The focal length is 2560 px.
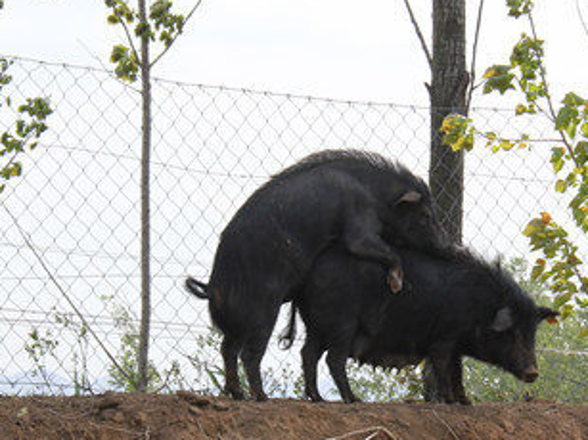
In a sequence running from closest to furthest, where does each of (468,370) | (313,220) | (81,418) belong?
(81,418) < (313,220) < (468,370)

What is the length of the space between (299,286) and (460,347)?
5.63ft

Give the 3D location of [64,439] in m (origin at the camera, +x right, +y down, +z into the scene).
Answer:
(-0.90, 0.86, 10.11)

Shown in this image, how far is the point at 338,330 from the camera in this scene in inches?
508

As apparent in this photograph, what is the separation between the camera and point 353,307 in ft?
42.3

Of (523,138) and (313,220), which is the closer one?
(523,138)

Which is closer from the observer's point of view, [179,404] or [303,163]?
[179,404]

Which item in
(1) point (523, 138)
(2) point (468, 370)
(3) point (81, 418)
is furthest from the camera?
(2) point (468, 370)

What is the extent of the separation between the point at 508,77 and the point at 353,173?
6.11 meters

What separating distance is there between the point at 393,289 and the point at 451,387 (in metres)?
1.14

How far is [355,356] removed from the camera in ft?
44.0

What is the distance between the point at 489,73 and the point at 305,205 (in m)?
5.43

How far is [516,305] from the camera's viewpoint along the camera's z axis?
14169 mm

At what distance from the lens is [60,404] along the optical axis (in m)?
10.8

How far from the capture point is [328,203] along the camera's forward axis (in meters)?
12.8

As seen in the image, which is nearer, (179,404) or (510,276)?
(179,404)

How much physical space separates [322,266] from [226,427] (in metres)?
2.28

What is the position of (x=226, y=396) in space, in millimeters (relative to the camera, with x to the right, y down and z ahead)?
(-325, 860, 12452)

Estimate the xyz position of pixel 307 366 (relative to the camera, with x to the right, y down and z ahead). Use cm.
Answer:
(7, 76, 1323)

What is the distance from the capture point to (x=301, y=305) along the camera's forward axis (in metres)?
13.1

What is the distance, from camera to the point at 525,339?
14.4 meters

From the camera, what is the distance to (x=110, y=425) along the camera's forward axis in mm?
10356

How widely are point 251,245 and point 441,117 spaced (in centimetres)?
241
